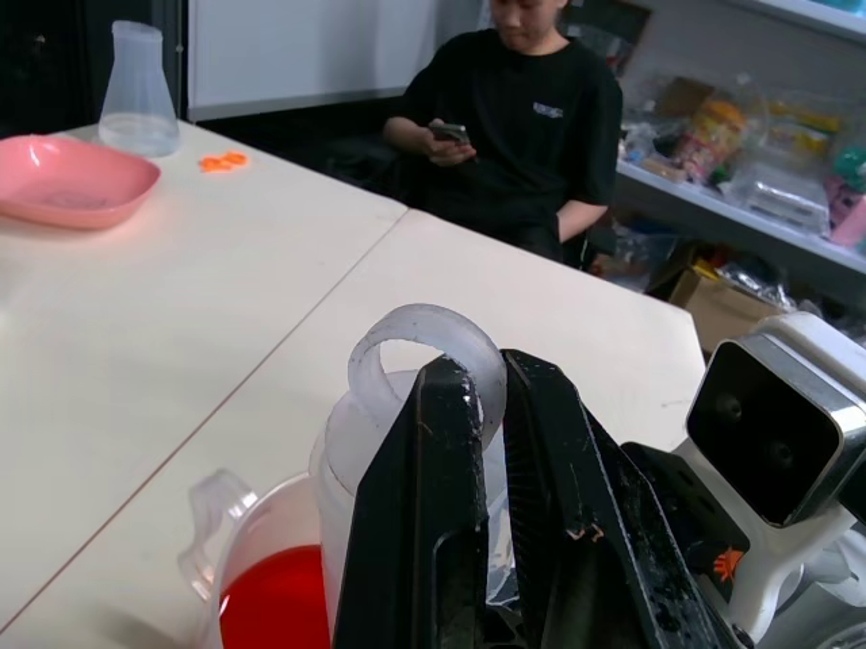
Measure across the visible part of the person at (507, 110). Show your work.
Actual span ≈ 50.3 cm
Edge pixels: (416, 76), (615, 152)
Span in pixels = sqrt((615 - 416)^2 + (152 - 76)^2) = 213 px
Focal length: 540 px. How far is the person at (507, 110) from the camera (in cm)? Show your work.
Distance from the camera = focal length * actual span / span in pixels = 540 * 50.3 / 213 = 127.5 cm
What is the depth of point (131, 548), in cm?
27.5
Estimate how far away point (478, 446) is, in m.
0.07
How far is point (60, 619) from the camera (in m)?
0.24
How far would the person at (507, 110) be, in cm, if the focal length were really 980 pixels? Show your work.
Distance from the camera = focal length * actual span / span in pixels = 980 * 50.3 / 213 = 231.4 cm
